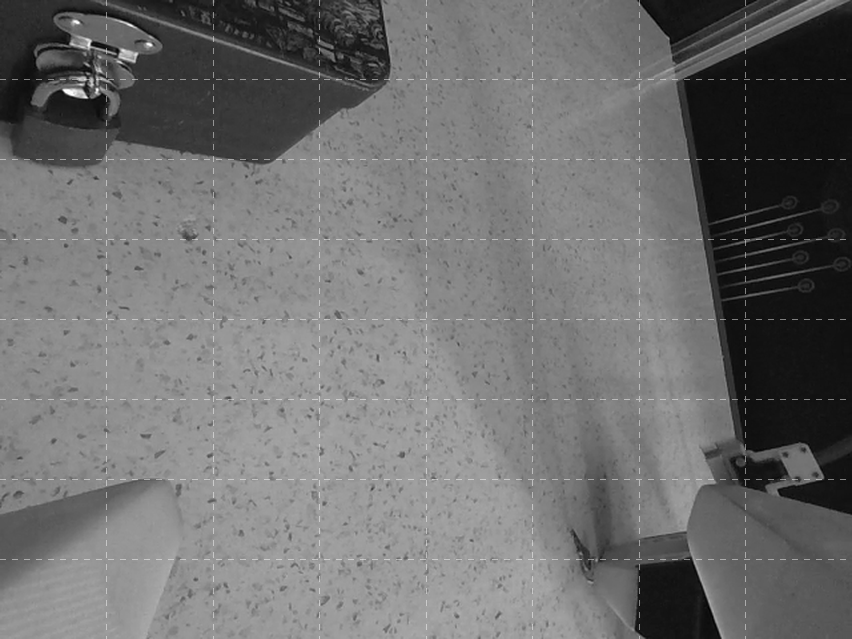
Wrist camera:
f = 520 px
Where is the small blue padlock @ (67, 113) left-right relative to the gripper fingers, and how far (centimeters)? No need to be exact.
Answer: 11 centimetres left
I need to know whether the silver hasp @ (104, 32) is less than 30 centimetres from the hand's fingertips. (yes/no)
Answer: yes
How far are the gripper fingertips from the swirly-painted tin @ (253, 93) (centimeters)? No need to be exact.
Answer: 14 centimetres
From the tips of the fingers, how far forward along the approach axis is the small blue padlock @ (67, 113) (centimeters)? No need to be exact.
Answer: 9 centimetres
